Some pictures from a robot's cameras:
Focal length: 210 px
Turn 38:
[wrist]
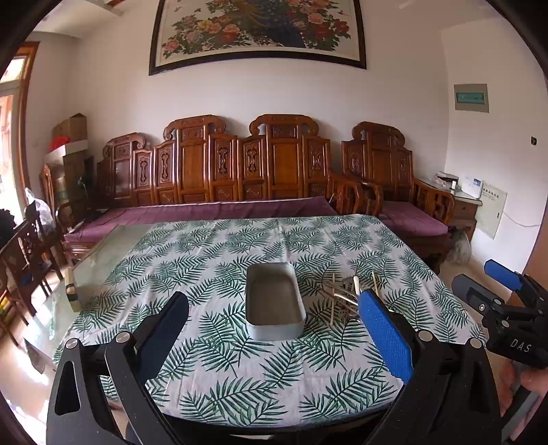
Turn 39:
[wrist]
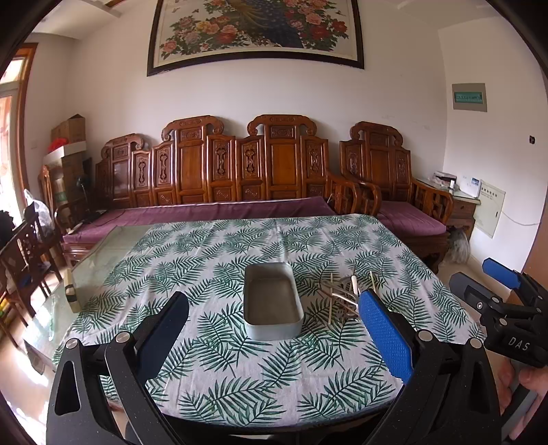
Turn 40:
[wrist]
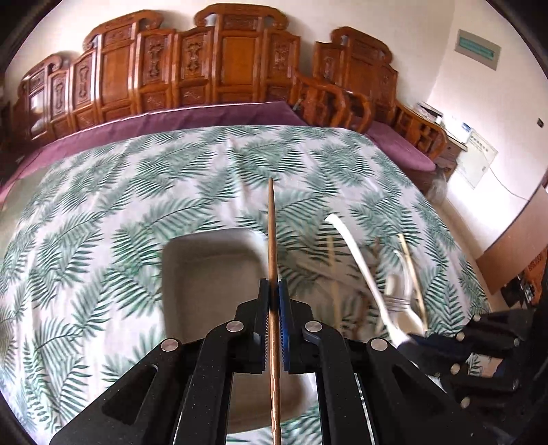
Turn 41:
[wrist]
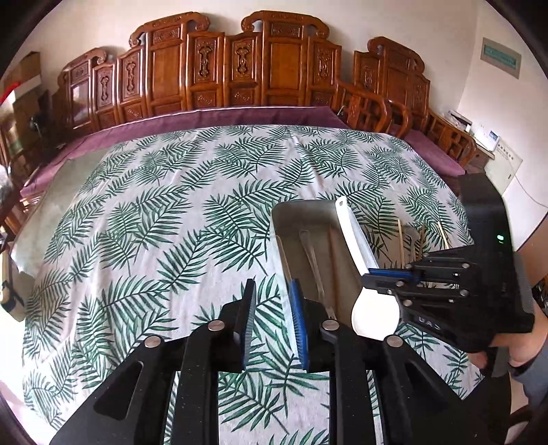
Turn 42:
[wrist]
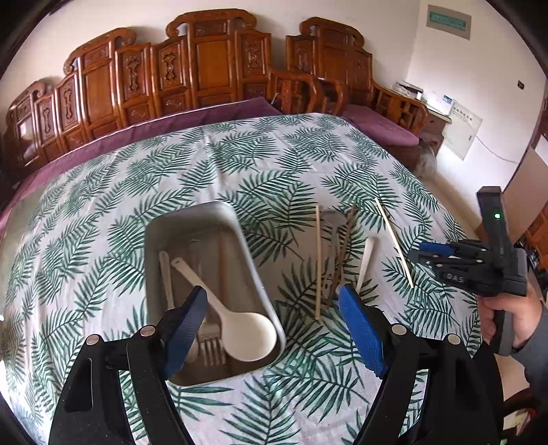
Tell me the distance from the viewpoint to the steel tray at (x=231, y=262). Its depth is about 0.27 meters.
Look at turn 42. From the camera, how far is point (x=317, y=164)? The depth is 0.44 meters.
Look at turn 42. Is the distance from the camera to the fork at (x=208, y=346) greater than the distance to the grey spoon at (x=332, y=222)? No.
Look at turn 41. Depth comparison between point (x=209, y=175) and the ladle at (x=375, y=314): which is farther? Point (x=209, y=175).
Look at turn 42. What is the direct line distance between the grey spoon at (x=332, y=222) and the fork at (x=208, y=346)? My estimate is 0.26 meters.
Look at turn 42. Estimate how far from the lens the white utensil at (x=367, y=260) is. Around 0.29 meters.
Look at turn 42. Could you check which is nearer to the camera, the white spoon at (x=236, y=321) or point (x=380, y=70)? It looks like the white spoon at (x=236, y=321) is nearer.
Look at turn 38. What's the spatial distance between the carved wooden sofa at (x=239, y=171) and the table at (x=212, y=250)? approx 0.94 meters
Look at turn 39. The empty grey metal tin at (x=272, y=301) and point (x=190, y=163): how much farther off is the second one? Close to 0.97 meters.
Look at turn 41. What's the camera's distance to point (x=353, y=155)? Estimated at 0.52 meters.
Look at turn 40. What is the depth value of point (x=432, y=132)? That's 0.94 meters.
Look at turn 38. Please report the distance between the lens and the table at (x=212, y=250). Around 0.71 meters.
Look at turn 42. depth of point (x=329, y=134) Around 0.57 meters.
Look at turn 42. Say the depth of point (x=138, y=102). The depth is 0.83 meters.
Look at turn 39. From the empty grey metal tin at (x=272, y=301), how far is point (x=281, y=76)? 1.58 meters
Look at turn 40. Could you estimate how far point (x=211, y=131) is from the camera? Roughly 0.50 meters.
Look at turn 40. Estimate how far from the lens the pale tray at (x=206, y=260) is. About 0.26 meters from the camera.
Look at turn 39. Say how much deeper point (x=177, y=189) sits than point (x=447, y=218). It's 0.37 meters farther away.
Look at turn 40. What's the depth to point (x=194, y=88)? It's about 0.88 meters away.
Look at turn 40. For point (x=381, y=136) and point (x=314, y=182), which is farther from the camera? Point (x=381, y=136).
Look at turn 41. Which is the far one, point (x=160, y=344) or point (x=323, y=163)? Point (x=323, y=163) sits farther back.
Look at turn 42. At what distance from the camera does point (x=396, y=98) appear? About 1.01 meters.
